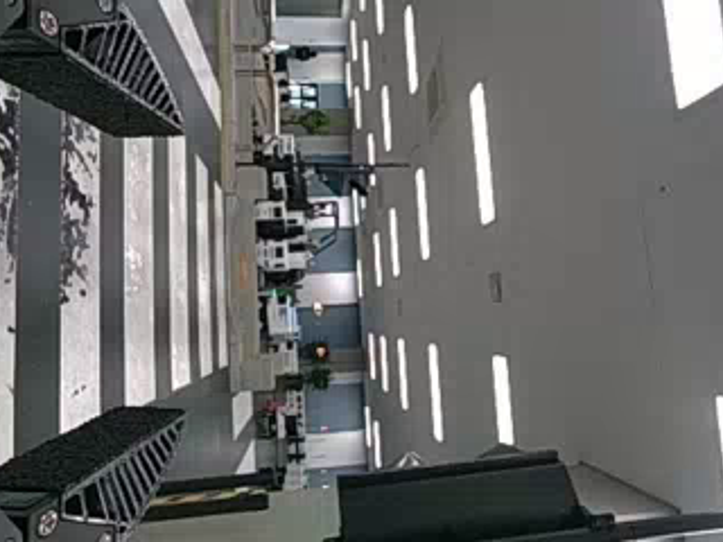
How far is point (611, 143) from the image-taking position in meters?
2.538

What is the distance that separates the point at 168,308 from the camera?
3.808 metres

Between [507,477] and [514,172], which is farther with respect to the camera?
[514,172]

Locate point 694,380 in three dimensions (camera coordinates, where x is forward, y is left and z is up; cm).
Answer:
(205.5, -141.3, -46.5)

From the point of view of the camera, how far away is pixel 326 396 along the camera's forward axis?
12429 mm

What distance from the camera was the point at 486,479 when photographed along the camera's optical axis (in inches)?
58.83

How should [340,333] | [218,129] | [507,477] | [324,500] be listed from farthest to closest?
[340,333], [218,129], [324,500], [507,477]

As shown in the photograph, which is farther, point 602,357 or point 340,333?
point 340,333

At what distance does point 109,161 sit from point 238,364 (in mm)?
4159

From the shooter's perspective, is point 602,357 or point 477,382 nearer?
point 602,357

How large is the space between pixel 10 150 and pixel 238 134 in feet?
18.621

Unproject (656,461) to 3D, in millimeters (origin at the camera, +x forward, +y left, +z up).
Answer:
(2318, -1408, -913)

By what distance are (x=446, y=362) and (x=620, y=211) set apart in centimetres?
379.3

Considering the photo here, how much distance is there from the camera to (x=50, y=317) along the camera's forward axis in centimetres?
209.4

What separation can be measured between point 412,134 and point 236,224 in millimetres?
2860

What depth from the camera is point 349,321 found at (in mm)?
12294

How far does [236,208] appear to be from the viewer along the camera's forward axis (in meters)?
6.997

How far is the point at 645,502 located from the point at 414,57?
6130 millimetres

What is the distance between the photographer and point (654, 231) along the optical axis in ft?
7.409

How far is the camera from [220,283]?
5.991 metres

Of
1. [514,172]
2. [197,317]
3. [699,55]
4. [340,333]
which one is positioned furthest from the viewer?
[340,333]

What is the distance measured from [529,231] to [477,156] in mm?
1198

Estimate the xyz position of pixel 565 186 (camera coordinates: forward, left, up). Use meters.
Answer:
(3.030, -1.271, 0.527)
